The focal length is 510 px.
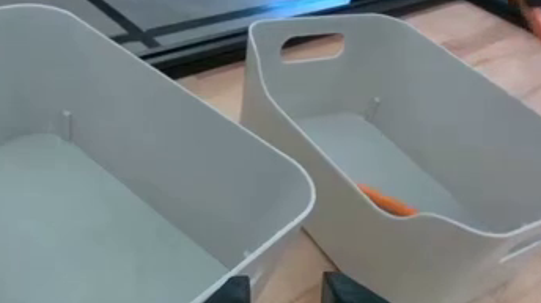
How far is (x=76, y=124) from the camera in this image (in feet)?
0.989

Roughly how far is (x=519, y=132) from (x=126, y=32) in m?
2.031

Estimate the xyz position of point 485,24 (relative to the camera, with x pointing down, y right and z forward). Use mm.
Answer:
(-161, 274, 692)

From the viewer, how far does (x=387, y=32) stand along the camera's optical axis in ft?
1.264

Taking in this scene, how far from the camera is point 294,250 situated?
291mm

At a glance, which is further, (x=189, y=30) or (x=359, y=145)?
(x=189, y=30)

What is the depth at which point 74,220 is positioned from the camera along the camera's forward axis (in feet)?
0.873

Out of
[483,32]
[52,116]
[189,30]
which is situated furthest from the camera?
[189,30]

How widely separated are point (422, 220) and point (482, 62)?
420 mm

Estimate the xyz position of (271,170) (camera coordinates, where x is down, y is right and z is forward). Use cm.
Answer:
(0.9, 0.0, 22.4)

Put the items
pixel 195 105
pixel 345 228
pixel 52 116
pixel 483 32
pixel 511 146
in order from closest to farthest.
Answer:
1. pixel 195 105
2. pixel 345 228
3. pixel 52 116
4. pixel 511 146
5. pixel 483 32

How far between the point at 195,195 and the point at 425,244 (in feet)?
0.372

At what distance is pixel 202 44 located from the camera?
0.429m

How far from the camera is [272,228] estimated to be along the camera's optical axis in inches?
9.08

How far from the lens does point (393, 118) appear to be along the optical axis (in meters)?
0.400

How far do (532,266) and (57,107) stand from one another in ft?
1.028

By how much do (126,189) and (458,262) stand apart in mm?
182

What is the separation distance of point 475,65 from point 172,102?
0.428 meters

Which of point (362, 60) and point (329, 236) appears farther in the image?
point (362, 60)

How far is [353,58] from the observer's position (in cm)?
39.1

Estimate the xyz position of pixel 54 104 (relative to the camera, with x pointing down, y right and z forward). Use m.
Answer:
(-0.028, -0.129, 0.299)

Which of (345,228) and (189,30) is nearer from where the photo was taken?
(345,228)

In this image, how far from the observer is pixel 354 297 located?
0.295 feet
